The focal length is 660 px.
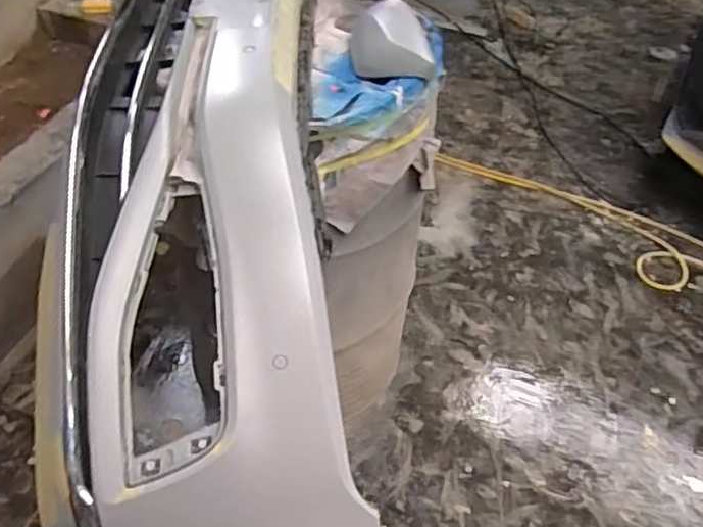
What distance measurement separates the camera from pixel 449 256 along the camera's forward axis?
212.8 cm

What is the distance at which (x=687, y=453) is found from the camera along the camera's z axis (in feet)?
5.384

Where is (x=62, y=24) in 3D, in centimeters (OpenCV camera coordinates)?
(-109.6, -90.8, 251.0)

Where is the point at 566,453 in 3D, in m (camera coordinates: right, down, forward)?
(0.525, 0.465, 1.623)

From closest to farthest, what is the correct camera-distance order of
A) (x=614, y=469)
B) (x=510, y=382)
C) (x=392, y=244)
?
(x=392, y=244)
(x=614, y=469)
(x=510, y=382)

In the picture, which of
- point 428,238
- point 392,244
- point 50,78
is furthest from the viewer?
point 50,78

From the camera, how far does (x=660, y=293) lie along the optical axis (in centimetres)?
204.4

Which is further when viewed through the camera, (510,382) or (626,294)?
(626,294)

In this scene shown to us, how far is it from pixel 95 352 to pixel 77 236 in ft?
0.521

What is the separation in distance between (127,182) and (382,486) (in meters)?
0.990

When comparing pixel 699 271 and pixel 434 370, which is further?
pixel 699 271

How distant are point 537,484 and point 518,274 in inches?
28.36

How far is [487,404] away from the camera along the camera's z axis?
5.612 feet

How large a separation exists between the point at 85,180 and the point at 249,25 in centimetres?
38.7

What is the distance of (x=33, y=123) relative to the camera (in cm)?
226.3

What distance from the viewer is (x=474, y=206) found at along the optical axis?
231.8cm

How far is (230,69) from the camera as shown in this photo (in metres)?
1.019

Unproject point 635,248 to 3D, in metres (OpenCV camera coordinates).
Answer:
(0.925, -0.048, 2.172)

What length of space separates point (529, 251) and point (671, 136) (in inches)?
25.81

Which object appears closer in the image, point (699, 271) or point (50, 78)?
point (699, 271)

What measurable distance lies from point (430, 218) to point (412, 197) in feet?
3.136

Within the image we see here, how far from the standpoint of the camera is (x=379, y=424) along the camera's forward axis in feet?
5.518

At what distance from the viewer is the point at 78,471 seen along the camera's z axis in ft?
2.796
